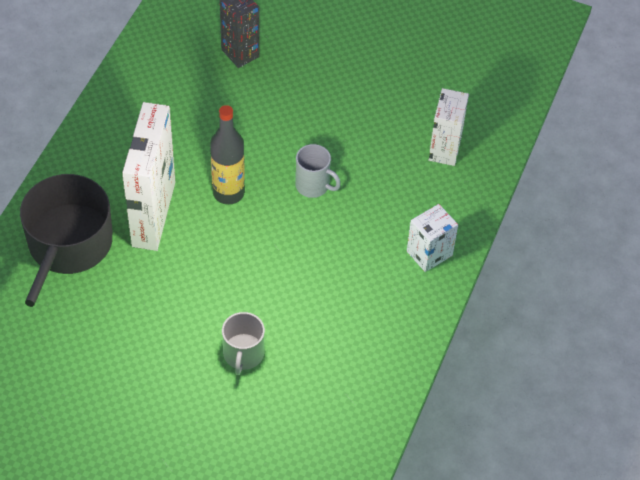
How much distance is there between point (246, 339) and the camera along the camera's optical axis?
11.085 ft

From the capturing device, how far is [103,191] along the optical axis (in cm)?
345.7

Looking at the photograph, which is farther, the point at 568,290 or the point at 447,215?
the point at 568,290

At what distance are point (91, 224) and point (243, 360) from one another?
52.3 cm

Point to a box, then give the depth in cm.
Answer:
(432, 237), 340.0 cm

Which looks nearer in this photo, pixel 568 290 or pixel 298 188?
pixel 298 188

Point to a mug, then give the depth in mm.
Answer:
(314,171), 3524 mm

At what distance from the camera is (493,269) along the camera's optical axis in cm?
432.1

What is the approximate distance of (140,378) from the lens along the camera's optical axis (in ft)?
10.89

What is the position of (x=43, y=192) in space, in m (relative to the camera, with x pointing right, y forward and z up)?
(-0.631, 3.499, 0.108)

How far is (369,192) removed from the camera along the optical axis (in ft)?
11.88

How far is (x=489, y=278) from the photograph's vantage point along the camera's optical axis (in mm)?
4303

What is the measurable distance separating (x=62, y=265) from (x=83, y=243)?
9.2 centimetres

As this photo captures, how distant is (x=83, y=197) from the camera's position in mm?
3543

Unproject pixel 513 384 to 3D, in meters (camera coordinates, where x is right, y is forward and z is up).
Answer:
(0.519, 4.113, -0.388)

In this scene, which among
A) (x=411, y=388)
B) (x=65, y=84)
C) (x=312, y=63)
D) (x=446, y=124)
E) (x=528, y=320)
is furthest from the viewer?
(x=65, y=84)

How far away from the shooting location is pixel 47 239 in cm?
351.3

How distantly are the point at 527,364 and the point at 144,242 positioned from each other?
121.3cm

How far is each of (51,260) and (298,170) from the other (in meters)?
0.61
